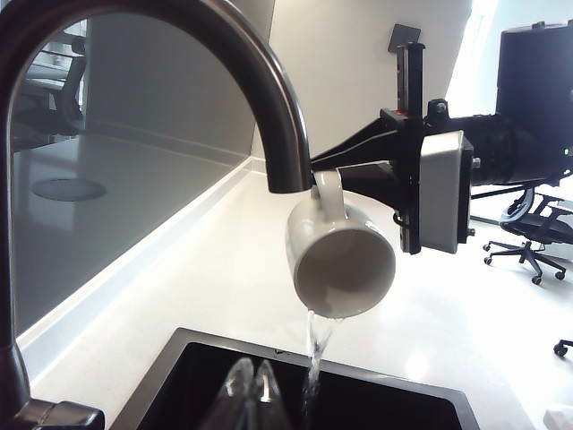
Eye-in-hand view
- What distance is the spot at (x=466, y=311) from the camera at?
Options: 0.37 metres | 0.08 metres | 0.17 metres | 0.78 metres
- 0.78 metres
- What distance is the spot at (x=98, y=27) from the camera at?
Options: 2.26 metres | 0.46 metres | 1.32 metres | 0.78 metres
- 0.46 metres
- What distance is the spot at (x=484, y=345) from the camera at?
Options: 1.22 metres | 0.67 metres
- 0.67 metres
